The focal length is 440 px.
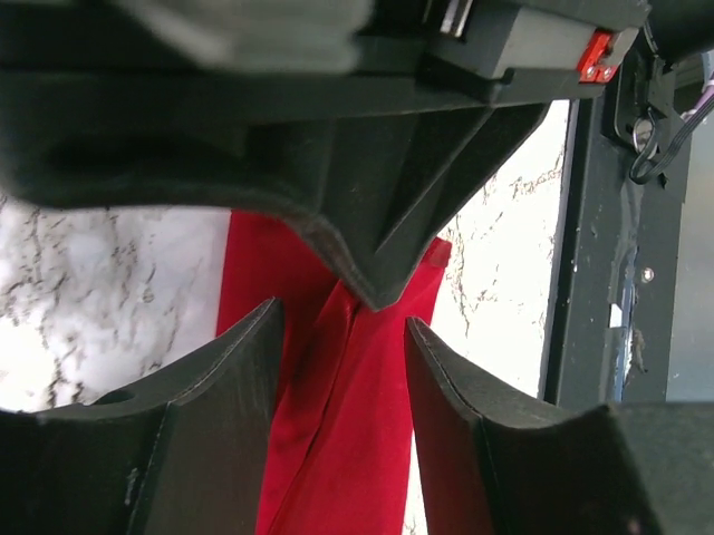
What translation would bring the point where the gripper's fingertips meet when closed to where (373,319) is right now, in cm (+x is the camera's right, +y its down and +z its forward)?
(1.2, 0.0, 3.0)

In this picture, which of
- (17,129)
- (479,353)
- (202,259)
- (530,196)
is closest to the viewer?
(17,129)

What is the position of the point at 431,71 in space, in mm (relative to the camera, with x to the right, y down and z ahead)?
(10, -28, 61)

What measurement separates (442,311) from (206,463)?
0.158 meters

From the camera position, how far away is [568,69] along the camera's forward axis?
7.0cm

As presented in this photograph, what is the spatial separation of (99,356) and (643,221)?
0.346 m

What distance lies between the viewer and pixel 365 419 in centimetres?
18.6

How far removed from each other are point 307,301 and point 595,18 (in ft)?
0.426

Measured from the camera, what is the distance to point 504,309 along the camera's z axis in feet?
0.792

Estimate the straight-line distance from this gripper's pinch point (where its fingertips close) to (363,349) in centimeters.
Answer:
3.4

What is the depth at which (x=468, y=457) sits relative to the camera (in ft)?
0.192

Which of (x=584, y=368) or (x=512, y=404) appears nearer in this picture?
(x=512, y=404)

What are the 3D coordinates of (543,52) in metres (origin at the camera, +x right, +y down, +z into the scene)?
(0.026, -0.031, 0.062)

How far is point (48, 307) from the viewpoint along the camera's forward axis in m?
0.136

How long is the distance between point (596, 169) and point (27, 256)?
31.2cm

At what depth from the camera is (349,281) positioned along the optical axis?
0.117 m

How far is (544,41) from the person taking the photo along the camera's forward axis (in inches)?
2.37

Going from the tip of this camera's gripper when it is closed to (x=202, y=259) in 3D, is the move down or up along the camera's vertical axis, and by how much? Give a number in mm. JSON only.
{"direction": "up", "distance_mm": 24}

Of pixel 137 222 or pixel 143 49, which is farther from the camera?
pixel 137 222

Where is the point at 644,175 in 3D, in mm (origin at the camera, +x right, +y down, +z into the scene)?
(196, -67, 298)

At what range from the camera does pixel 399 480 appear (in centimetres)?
19.5

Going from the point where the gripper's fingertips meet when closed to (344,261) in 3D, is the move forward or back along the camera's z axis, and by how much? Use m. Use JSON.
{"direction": "back", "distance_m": 0.046}

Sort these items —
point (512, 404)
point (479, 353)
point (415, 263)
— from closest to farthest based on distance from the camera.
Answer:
point (512, 404) < point (415, 263) < point (479, 353)

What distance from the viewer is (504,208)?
9.59 inches

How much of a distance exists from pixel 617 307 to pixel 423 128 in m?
0.268

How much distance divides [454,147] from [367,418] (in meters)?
0.132
